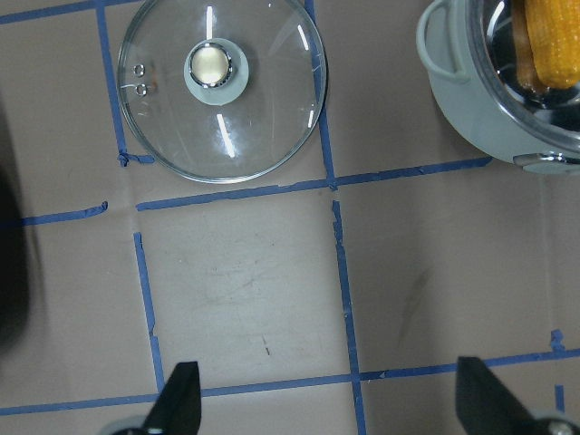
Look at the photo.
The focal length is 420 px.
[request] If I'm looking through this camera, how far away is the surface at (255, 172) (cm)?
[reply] 49.3 centimeters
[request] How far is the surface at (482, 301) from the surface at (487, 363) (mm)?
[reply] 77 millimeters
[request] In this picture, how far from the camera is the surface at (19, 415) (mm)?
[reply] 536 millimeters
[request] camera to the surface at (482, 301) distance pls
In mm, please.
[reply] 494 millimeters
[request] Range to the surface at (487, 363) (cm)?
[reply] 50.1 centimeters
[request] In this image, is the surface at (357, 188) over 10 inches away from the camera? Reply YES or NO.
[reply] YES
